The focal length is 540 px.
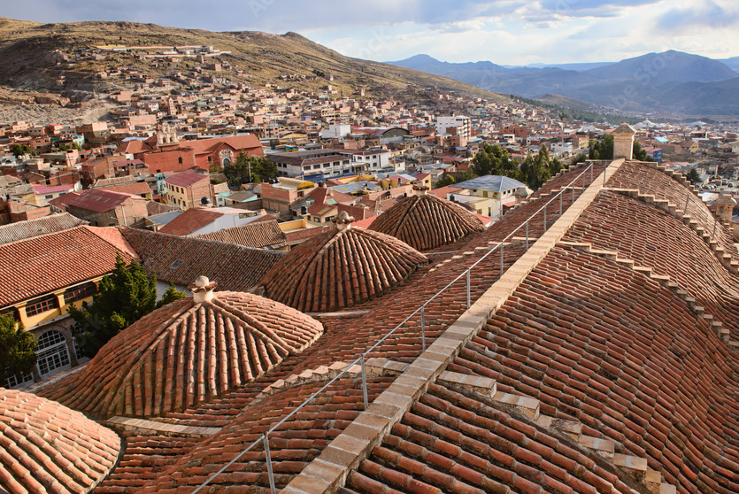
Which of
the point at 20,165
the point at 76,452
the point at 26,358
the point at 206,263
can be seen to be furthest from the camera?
the point at 20,165

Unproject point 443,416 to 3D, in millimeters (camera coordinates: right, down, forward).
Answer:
(663, 1507, 4779)

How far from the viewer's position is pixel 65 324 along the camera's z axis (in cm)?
2176

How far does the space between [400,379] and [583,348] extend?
2454 millimetres

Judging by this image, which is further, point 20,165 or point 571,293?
point 20,165

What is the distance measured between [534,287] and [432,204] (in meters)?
9.76

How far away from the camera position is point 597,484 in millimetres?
4442

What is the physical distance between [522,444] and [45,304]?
2126 cm

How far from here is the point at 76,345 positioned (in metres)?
22.1

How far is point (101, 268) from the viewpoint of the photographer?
22361mm

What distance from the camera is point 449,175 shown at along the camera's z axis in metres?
57.2

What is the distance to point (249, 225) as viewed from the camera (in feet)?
93.8

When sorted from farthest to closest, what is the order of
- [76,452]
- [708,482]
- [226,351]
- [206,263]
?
1. [206,263]
2. [226,351]
3. [76,452]
4. [708,482]

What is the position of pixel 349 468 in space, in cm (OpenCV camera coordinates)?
(-15, 171, 416)

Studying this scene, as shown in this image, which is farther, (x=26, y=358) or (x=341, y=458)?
(x=26, y=358)

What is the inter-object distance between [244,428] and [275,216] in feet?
106

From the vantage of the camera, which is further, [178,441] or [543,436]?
[178,441]

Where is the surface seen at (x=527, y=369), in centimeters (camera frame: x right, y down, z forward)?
(168, 130, 568)

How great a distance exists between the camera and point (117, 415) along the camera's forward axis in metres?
8.68

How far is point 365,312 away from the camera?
36.3 ft

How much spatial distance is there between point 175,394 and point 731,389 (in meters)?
8.14

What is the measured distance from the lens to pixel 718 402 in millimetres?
6759

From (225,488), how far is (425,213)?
13.0 meters
